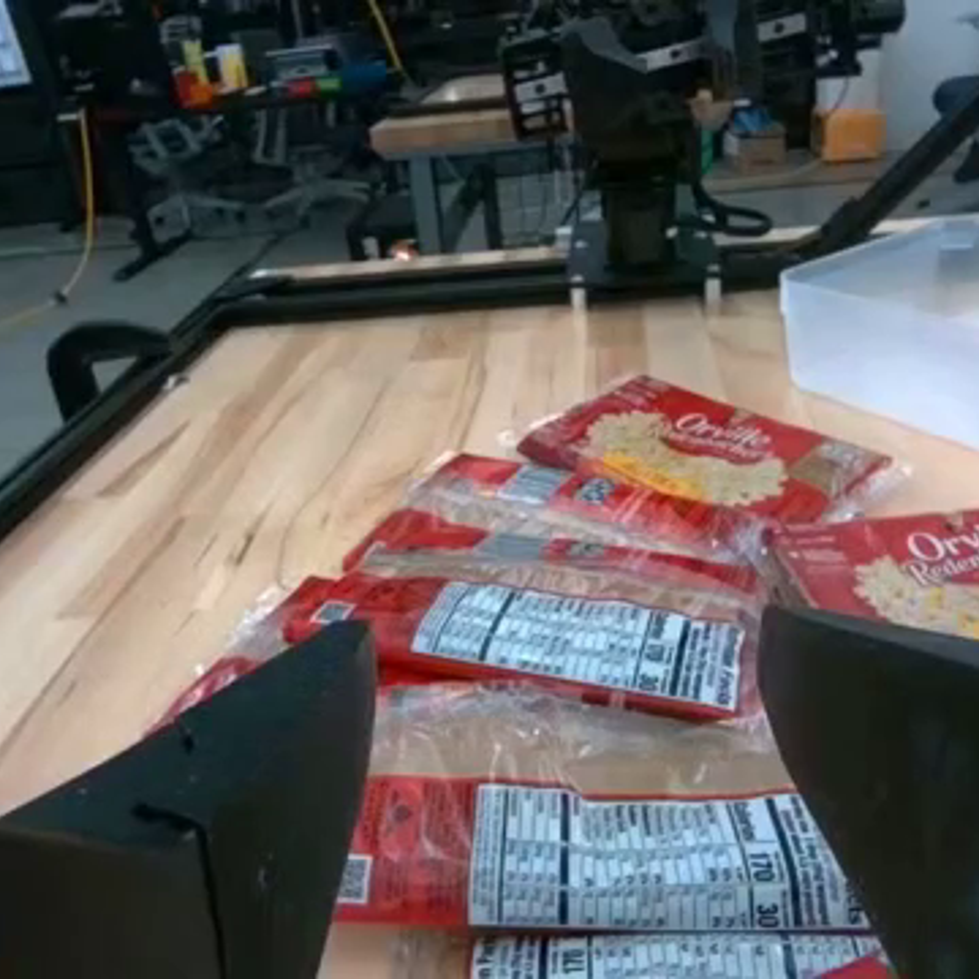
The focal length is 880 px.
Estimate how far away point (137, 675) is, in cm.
37.0
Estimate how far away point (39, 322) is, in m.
3.621
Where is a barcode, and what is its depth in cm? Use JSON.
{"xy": [537, 479], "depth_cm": 44.8}
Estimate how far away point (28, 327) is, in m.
3.638
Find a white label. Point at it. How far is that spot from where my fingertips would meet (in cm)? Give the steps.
Where the fingertips would meet: at (561, 654), depth ≈ 11.0 cm
White label: at (719, 866), depth ≈ 24.0 cm
Ahead = object depth - fingertip depth = 24.0 - 11.0 = 13.0 cm
Right of the fingertips ≈ 5.5 cm
Down from the fingertips ≈ 8.1 cm
Distance = √(ahead² + right² + down²) = √(13.0² + 5.5² + 8.1²) = 16.3 cm
